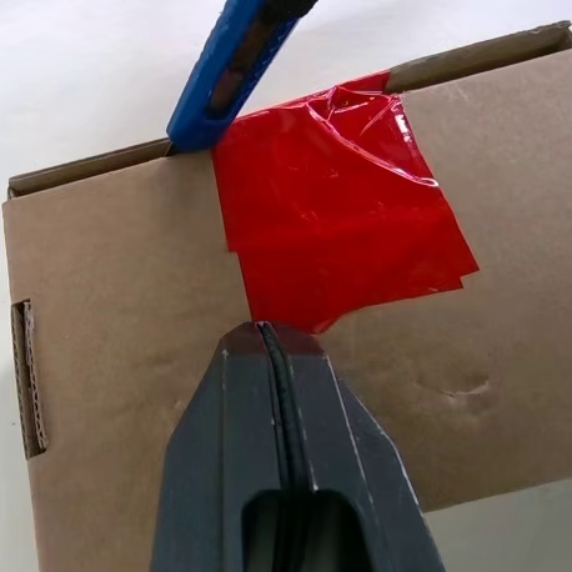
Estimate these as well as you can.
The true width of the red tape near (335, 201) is 4.9 centimetres.
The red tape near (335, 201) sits 11.0 centimetres from the camera.
